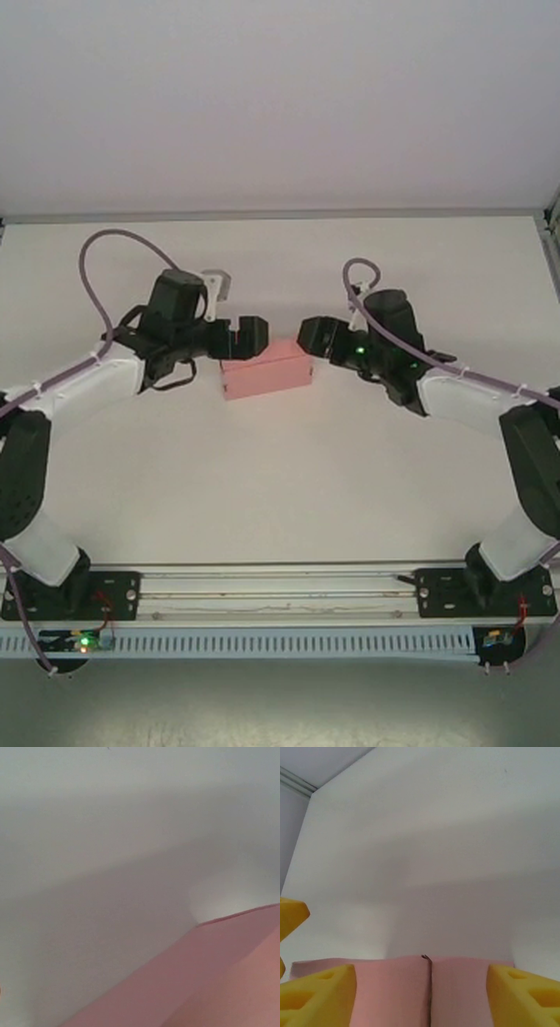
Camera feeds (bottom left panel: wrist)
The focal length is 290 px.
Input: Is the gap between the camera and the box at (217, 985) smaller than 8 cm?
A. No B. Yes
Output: A
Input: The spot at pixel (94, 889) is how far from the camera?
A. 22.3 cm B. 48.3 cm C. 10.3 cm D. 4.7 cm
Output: A
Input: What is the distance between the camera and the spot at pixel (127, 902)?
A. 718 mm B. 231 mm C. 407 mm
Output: B
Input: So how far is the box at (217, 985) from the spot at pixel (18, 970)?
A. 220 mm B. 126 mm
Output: B
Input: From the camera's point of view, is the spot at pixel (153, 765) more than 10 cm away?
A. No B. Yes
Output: B
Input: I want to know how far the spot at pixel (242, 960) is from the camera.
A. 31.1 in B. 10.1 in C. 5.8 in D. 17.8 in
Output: C
